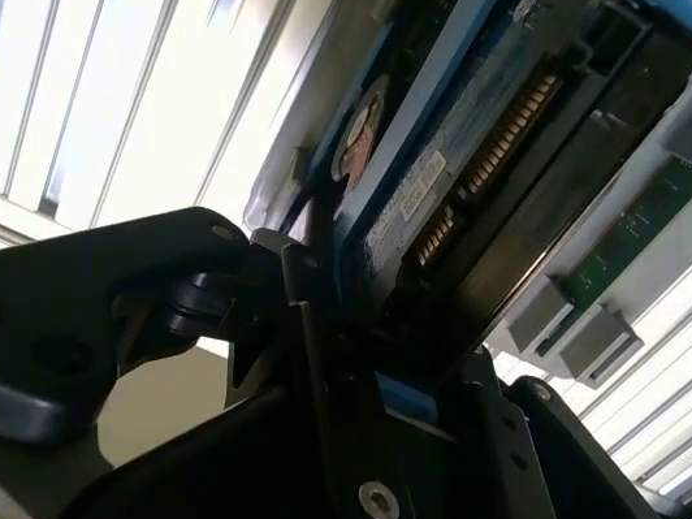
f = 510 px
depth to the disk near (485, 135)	4 inches.
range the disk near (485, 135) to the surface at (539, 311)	7 inches.
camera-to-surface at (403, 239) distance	4 inches.
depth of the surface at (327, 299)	4 inches.
